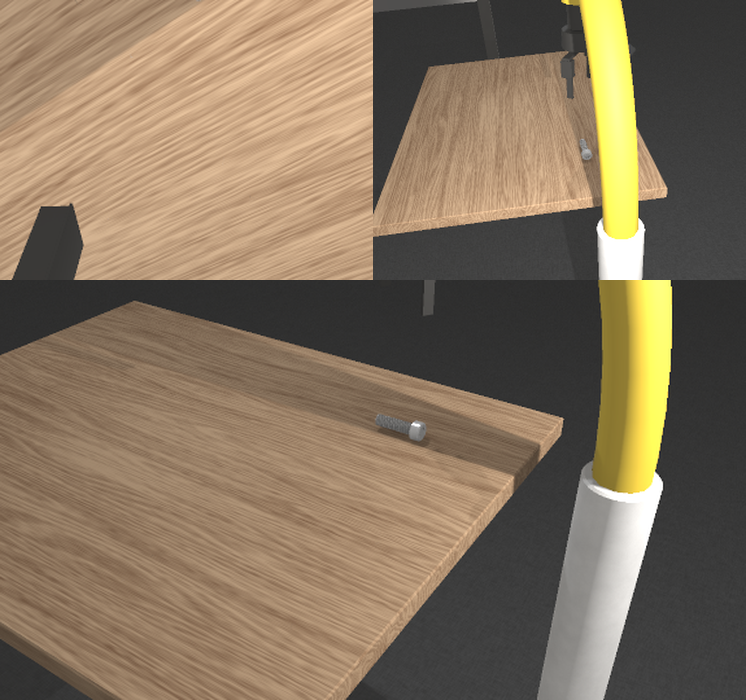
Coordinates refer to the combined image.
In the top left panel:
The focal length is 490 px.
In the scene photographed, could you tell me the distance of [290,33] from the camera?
27.8cm

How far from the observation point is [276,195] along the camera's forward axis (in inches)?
14.29

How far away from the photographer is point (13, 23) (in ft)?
0.930

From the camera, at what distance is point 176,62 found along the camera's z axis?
294mm

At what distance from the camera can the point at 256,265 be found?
0.416 m

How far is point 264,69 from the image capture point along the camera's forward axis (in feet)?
0.965

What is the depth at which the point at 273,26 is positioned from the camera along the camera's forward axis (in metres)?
0.276

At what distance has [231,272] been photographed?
0.424 m

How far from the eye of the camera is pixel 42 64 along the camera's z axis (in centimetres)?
30.0
